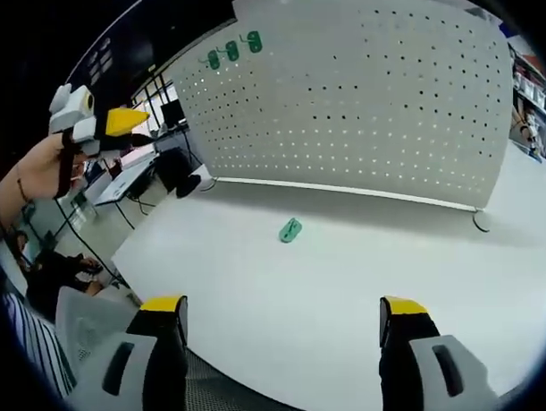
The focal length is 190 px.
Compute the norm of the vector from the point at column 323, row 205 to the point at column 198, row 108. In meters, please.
0.368

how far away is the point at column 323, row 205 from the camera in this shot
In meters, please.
0.351

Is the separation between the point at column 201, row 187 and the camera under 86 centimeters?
Yes.

